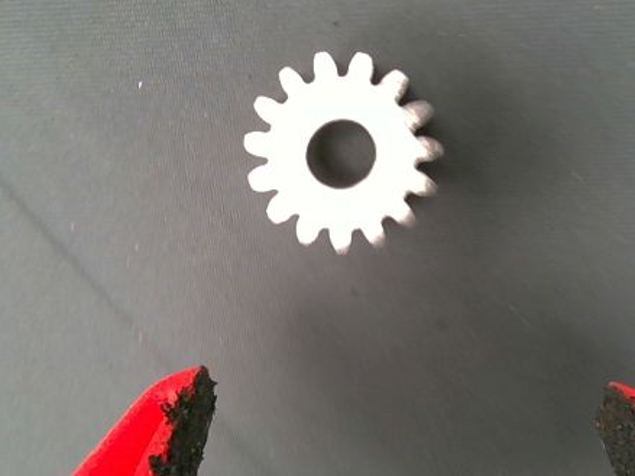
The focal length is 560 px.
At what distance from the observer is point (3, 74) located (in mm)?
150

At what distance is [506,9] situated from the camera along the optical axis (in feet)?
0.432

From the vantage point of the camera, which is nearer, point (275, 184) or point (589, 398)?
point (275, 184)

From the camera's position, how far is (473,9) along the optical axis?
0.435 ft

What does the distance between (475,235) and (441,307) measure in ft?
0.070

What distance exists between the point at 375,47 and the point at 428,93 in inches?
0.67

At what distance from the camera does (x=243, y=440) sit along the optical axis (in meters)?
0.165

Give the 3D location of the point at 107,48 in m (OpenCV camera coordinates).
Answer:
(-0.052, -0.047, 0.145)

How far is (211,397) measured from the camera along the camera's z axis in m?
0.097

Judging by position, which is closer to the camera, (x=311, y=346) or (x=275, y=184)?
(x=275, y=184)

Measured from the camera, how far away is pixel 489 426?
0.155 m

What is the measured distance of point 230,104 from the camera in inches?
5.69

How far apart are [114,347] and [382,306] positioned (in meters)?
0.077

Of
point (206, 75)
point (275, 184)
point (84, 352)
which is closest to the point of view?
point (275, 184)

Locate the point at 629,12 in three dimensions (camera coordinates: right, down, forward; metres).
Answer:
(0.073, -0.053, 0.129)

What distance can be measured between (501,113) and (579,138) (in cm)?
2.0

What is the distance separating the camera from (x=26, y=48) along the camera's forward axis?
0.148 metres

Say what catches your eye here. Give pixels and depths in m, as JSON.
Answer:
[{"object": "loose gear", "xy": [343, 151], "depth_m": 0.139}]
